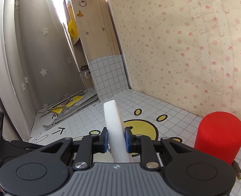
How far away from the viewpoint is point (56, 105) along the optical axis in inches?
20.49

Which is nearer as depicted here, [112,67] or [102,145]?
[102,145]

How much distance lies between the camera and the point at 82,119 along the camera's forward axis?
37.4cm

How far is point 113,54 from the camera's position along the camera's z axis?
1.440ft

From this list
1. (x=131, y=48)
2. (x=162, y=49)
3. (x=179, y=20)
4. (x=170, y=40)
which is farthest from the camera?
(x=131, y=48)

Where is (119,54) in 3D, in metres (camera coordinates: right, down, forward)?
(-0.004, -0.169, 0.450)

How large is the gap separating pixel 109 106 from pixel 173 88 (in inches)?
8.67

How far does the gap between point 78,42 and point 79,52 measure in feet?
0.33

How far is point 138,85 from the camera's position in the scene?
45.7 centimetres

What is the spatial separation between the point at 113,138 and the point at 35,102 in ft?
1.95

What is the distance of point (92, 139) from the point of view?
8.5 centimetres

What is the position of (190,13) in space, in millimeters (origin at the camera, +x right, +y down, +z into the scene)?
(132, -160, 158)

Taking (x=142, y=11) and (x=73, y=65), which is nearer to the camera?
(x=142, y=11)

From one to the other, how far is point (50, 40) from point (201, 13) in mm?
564

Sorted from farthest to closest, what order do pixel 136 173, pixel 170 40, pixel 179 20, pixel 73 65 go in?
pixel 73 65 > pixel 170 40 > pixel 179 20 > pixel 136 173

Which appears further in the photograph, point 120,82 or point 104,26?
point 120,82

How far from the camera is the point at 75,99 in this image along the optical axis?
0.54 m

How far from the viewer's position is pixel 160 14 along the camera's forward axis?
0.22 metres

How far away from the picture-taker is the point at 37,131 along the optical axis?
36.5cm

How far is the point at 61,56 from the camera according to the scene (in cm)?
51.4

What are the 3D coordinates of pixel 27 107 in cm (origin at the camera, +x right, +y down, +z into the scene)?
(-38.2, 3.8, 39.1)

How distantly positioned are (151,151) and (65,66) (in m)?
0.59

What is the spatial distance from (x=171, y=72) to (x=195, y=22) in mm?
148
